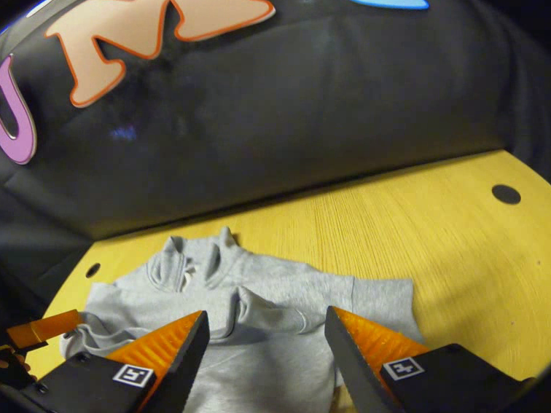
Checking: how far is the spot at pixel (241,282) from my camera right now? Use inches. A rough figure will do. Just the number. 10
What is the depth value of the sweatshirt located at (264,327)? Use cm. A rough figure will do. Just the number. 17
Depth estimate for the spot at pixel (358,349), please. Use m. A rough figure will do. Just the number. 0.09
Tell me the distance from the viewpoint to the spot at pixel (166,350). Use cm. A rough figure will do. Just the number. 8
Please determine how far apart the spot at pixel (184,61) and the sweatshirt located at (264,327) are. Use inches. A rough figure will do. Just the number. 16
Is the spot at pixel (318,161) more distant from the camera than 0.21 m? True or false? True.
